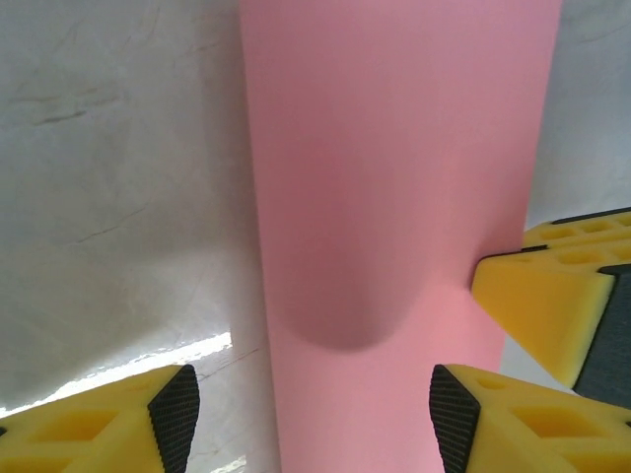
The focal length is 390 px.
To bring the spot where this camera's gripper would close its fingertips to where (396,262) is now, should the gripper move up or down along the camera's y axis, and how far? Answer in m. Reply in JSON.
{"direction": "up", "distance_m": 0.027}

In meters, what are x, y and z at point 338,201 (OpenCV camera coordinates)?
(0.009, -0.011, 0.119)

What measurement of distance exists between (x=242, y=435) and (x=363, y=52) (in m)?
0.13

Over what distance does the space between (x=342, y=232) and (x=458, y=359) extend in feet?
0.25

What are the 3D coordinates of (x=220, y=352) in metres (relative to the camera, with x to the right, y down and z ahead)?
(-0.028, 0.035, 0.119)

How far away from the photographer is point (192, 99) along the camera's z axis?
0.320ft

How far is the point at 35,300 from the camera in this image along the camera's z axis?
0.294 feet

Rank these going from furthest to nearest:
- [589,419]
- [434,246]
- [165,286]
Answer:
[434,246], [165,286], [589,419]

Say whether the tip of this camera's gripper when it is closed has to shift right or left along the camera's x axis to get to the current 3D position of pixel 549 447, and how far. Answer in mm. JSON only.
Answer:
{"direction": "right", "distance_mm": 34}

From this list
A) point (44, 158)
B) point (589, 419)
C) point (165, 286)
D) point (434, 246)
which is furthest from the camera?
point (434, 246)

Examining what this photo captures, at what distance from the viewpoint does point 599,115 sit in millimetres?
206

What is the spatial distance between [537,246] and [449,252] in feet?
0.10

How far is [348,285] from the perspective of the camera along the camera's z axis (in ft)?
0.42

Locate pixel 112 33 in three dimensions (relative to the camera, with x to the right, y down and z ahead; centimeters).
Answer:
(-4.4, -4.5, 8.5)

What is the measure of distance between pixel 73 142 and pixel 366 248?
85 mm

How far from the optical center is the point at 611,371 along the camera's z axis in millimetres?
102

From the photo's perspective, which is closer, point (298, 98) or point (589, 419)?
point (589, 419)

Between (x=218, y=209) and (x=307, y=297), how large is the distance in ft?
0.13

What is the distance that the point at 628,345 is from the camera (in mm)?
99

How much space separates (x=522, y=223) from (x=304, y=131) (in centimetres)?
8.6

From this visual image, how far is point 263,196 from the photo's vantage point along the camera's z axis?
114 mm

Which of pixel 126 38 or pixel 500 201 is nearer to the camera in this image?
pixel 126 38

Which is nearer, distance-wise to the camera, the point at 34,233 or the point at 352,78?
the point at 34,233

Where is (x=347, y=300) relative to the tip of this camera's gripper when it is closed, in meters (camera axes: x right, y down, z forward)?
(0.012, -0.014, 0.037)

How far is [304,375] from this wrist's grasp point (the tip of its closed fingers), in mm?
44

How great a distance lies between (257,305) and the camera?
12.2 cm

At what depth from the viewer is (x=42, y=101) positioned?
3.22 inches
